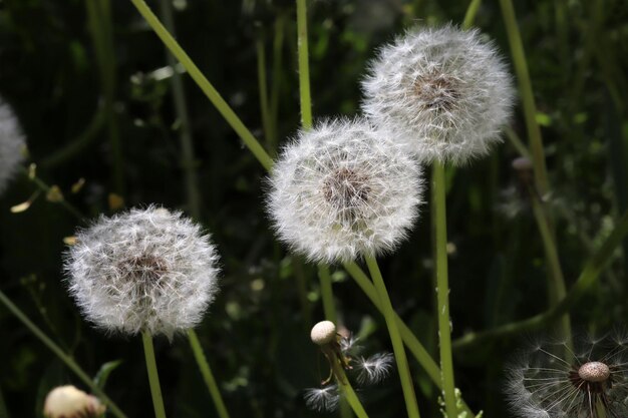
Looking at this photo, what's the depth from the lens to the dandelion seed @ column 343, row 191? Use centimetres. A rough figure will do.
46 centimetres
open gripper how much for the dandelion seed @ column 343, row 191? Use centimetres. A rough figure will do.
4 centimetres
